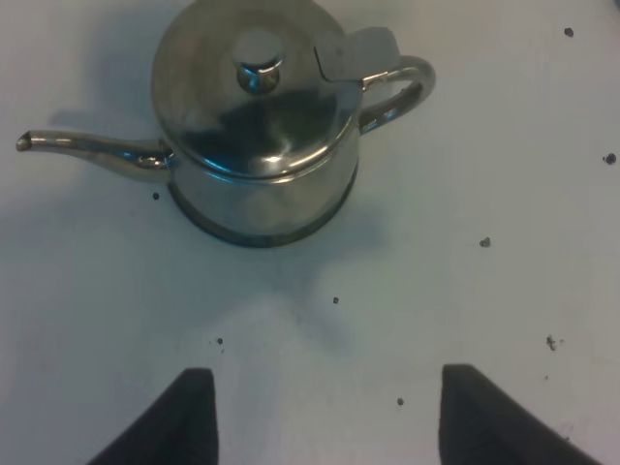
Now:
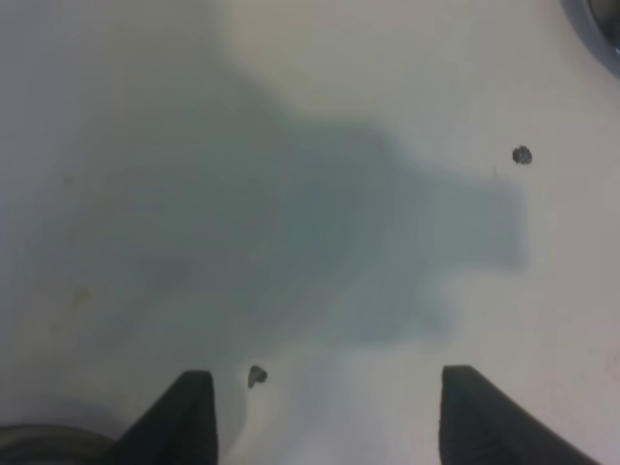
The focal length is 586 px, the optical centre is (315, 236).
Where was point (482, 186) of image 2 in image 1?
[546, 38]
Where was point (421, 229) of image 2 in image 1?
[508, 49]
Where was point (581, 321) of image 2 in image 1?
[582, 123]
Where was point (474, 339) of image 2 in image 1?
[521, 115]
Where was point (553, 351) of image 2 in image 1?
[563, 134]
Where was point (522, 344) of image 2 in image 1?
[547, 125]
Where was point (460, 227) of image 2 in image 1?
[529, 55]
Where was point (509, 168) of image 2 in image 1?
[561, 34]
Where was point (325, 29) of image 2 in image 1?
out of view
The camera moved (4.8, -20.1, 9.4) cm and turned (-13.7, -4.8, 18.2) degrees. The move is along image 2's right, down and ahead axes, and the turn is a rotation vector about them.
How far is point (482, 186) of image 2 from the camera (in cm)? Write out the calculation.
Same point in image 1: (546, 38)
Lens distortion: small
Corrected for the turn = (546, 38) rotated by (13.7, 4.8, -18.2) degrees = (529, -231)
Parallax in y = -231 - 186 = -417 px
Pixels from centre = -231 - 236 = -467 px
Depth = (focal length × move down - pixels from centre × move ahead) / parallax = (586 × (-20.1) - (-467) × 9.4) / (-417) = (-11778.6 - (-4389.8)) / (-417) = -7388.8 / (-417) = 17.7 cm
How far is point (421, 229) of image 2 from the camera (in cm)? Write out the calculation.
Same point in image 1: (508, 49)
Lens distortion: small
Corrected for the turn = (508, 49) rotated by (13.7, 4.8, -18.2) degrees = (488, -199)
Parallax in y = -199 - 229 = -428 px
Pixels from centre = -199 - 236 = -435 px
Depth = (focal length × move down - pixels from centre × move ahead) / parallax = (586 × (-20.1) - (-435) × 9.4) / (-428) = (-11778.6 - (-4089)) / (-428) = -7689.6 / (-428) = 18.0 cm
